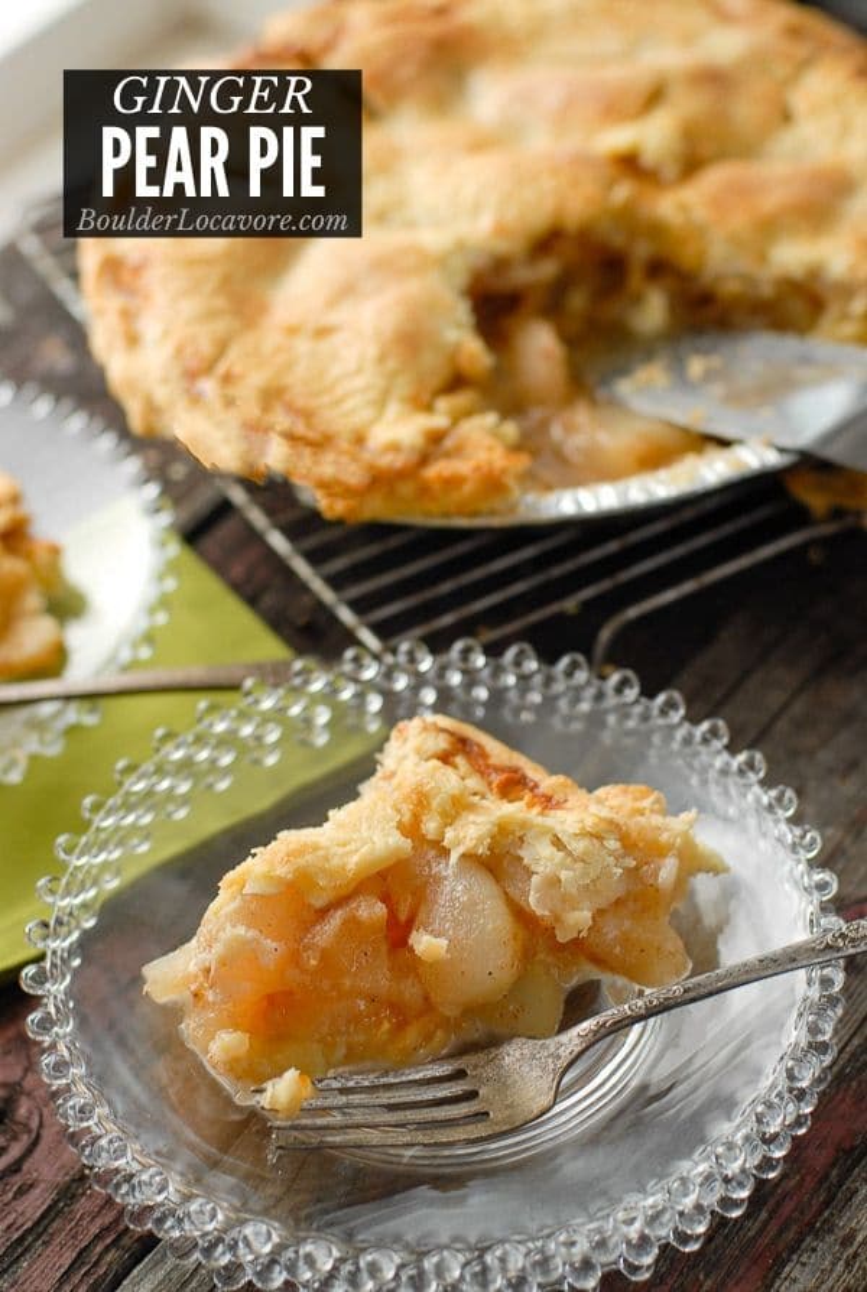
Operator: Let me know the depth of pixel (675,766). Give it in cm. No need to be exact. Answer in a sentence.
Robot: I'd say 60 cm.
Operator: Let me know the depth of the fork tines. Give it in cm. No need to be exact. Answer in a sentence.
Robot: I'd say 52 cm.
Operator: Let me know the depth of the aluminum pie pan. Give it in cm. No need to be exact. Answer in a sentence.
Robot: I'd say 68 cm.
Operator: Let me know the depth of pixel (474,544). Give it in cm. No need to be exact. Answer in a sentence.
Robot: I'd say 74 cm.
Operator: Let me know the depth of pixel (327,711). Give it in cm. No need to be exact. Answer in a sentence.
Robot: I'd say 62 cm.
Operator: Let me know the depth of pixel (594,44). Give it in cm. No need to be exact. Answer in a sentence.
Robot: I'd say 82 cm.
